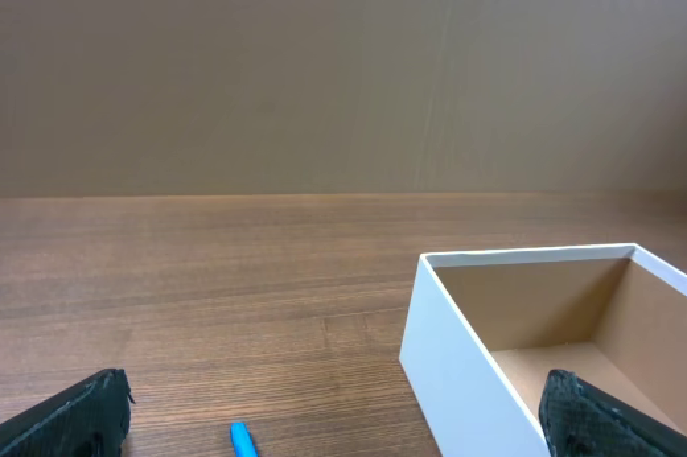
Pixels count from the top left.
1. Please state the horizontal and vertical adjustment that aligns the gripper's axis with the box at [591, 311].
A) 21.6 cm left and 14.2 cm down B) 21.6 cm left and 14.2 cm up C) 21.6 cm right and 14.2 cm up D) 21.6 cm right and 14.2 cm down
D
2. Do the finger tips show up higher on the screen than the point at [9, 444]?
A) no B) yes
B
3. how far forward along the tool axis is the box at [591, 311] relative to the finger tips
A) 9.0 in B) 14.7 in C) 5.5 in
A
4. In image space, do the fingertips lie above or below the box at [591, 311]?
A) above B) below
B
